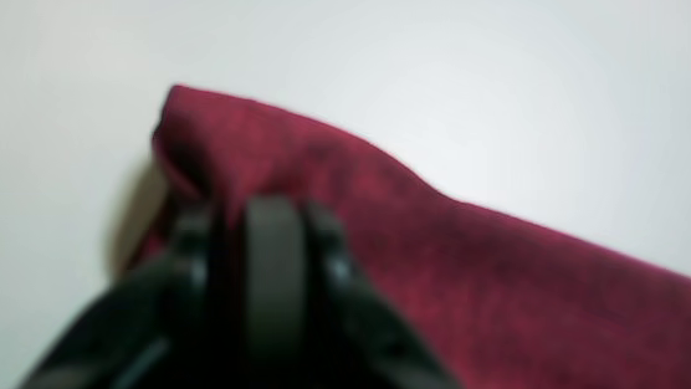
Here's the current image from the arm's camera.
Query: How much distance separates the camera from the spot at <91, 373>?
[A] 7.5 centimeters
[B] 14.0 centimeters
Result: [A]
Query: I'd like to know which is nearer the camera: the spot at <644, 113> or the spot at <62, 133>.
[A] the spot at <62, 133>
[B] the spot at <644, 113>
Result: [A]
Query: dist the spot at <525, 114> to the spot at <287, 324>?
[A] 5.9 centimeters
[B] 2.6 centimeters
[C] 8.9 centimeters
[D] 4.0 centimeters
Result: [C]
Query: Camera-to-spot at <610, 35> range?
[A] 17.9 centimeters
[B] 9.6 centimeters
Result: [A]
